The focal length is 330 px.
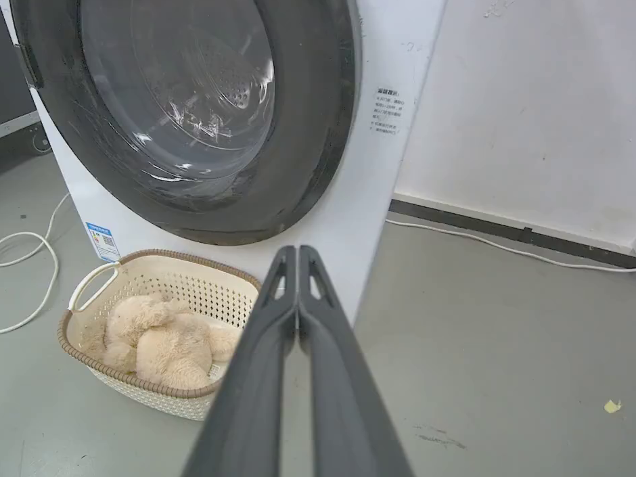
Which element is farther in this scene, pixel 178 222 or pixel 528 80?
pixel 528 80

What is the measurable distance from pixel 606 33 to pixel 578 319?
24.07 inches

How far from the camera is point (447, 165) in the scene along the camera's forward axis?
3.083ft

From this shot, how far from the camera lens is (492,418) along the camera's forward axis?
606 millimetres

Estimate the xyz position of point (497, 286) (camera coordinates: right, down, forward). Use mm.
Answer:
(444, 119, 864)

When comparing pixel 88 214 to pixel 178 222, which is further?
pixel 88 214

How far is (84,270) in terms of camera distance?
2.464 ft

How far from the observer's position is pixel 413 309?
2.564 ft

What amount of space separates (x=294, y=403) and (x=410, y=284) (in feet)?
1.366

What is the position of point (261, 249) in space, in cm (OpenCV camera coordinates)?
(-9.6, 1.7, 55.3)

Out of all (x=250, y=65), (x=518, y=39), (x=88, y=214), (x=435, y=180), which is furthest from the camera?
(x=435, y=180)

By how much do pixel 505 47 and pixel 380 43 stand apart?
58.6cm

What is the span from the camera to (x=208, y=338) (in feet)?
1.866

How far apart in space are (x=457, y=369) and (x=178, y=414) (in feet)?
1.710

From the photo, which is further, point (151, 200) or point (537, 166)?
point (537, 166)

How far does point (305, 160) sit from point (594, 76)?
74.5 cm

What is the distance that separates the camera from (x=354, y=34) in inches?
11.99

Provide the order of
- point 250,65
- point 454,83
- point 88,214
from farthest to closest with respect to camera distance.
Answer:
point 454,83 → point 88,214 → point 250,65

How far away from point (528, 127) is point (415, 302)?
498mm

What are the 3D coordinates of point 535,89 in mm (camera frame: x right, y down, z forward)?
(490, -337, 778)

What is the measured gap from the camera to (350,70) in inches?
12.34

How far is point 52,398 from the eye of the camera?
0.528 m

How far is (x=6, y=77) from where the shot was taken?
94.1 cm
